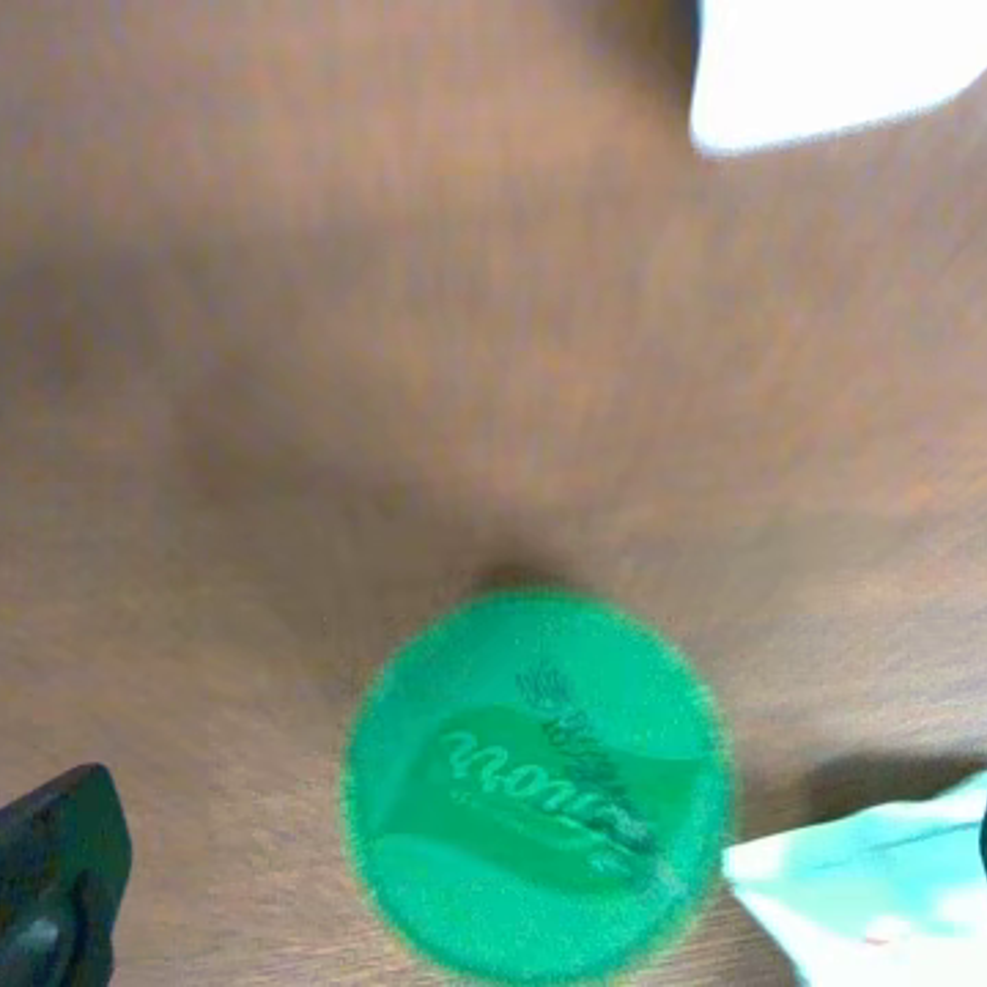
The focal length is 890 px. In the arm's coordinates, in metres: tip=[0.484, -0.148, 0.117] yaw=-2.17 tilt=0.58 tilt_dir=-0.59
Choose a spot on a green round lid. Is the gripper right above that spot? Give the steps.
Green round lid: at (538, 758)
Where the gripper would land: (556, 753)
Error right in the image ≈ -0.002 m
Error up in the image ≈ 0.000 m
Image right, in the arm's axes = (cos(yaw), sin(yaw)) = (cos(-2.17), sin(-2.17)) = (-0.564, -0.826)
Image up, in the arm's axes = (-sin(yaw), cos(yaw)) = (0.826, -0.564)
Move = error right × image right + error up × image up = -0.002 × (-0.564, -0.826) + 0.000 × (0.826, -0.564) = (0.001, 0.002) m
Target = tip + move = (0.484, -0.148) + (0.001, 0.002) = (0.485, -0.146) m
Length of the move = √(0.001² + 0.002²) = 0.002 m
Lined up (within 0.02 m)? 0.002 < 0.02, so yes
